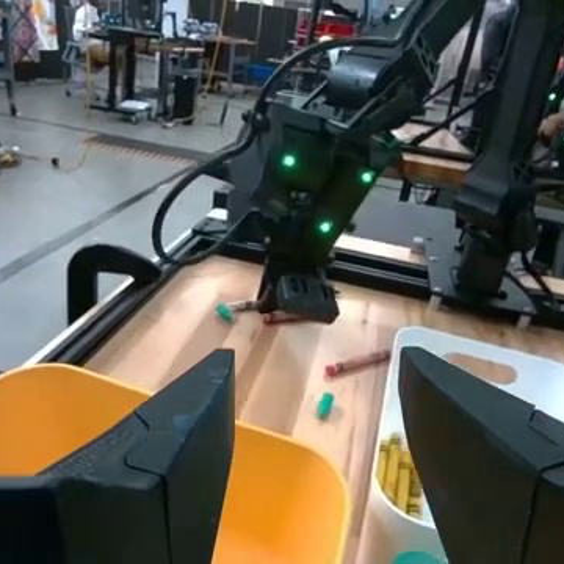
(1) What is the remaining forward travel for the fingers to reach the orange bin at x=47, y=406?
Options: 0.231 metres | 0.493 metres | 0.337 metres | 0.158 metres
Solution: 0.158 metres
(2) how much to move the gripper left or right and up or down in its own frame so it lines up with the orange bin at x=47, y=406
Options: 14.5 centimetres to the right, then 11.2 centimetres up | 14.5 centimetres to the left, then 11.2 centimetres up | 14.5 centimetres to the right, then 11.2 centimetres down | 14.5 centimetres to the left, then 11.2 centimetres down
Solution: 14.5 centimetres to the left, then 11.2 centimetres down
